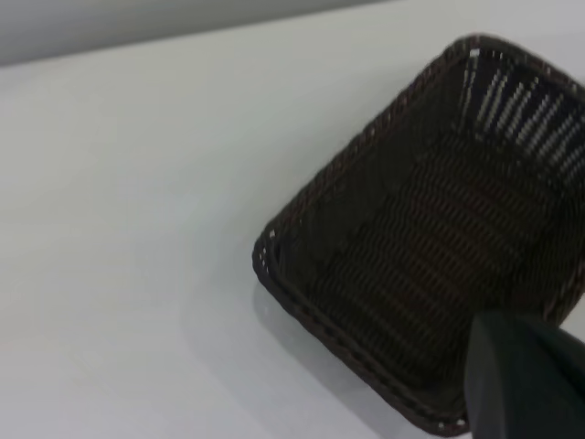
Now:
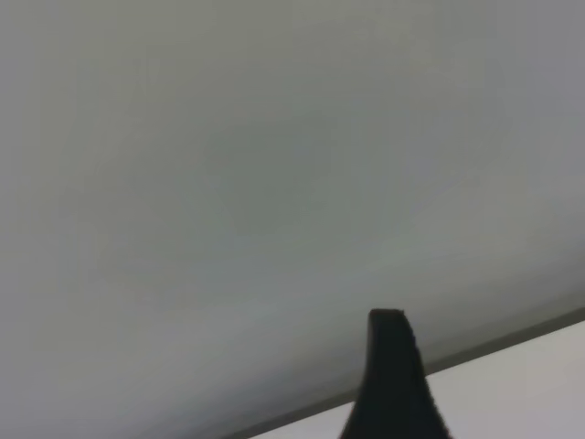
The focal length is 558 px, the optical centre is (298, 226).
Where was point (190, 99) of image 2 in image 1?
out of view
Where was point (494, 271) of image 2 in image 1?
out of view
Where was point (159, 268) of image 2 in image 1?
out of view
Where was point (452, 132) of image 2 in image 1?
out of view
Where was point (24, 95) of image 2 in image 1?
out of view
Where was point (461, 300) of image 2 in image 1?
out of view
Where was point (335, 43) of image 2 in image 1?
out of view
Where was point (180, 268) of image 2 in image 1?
out of view
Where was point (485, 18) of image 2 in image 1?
out of view
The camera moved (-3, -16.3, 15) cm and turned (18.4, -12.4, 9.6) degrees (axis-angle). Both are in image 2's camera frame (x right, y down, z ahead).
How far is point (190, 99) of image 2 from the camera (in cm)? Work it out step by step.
In image 1: out of view, so can't triangulate
Depth by eye ≈ 35.9 cm
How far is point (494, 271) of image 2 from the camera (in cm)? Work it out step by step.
In image 1: out of view, so can't triangulate
Depth by eye ≈ 53.7 cm
